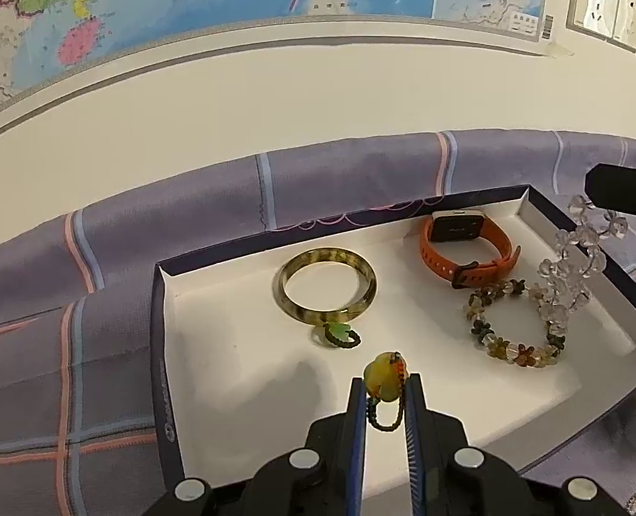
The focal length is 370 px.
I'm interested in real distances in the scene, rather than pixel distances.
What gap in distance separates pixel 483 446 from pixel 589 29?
458mm

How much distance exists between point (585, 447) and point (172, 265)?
27.0 centimetres

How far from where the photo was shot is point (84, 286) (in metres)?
0.283

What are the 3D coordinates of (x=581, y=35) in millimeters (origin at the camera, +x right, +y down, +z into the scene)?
(287, -276, 292)

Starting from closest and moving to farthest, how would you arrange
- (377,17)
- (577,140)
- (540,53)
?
1. (377,17)
2. (540,53)
3. (577,140)

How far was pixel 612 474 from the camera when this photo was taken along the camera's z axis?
0.406 feet

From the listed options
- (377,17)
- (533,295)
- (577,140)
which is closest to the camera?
(533,295)

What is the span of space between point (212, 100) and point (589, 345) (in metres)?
0.326

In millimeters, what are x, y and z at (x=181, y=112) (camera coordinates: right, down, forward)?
(-111, -115, 263)

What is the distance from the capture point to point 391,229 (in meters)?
0.264

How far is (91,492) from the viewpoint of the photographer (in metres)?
0.140

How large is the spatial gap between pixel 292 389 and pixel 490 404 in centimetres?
10.6

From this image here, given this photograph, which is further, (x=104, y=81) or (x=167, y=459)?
(x=104, y=81)

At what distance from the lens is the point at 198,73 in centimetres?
24.9

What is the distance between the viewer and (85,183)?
266 millimetres

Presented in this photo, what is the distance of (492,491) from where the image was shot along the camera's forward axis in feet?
0.189

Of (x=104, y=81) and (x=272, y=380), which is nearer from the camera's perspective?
(x=272, y=380)

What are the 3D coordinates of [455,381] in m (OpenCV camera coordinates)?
(0.073, 0.067, 0.182)

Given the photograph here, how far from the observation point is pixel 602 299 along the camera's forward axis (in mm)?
215

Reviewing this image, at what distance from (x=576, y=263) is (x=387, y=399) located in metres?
0.111

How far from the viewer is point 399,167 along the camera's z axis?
0.323 meters

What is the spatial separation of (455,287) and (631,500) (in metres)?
0.177

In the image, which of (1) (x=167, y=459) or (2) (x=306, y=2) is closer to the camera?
(1) (x=167, y=459)
